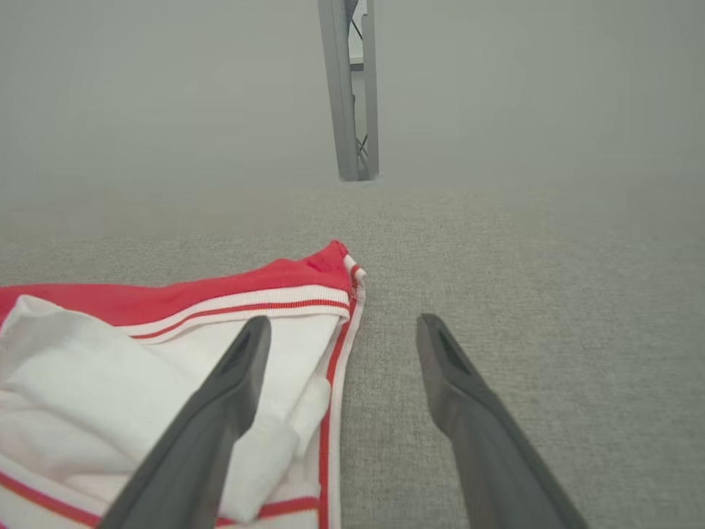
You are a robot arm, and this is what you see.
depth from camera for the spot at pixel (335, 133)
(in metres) 0.610 m
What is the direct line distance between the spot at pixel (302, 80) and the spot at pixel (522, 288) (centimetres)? 49.4 cm
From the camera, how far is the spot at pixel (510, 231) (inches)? 9.8 in
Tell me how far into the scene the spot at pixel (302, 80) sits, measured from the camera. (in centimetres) 56.3 cm
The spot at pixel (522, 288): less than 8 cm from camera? no
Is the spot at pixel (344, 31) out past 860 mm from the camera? no
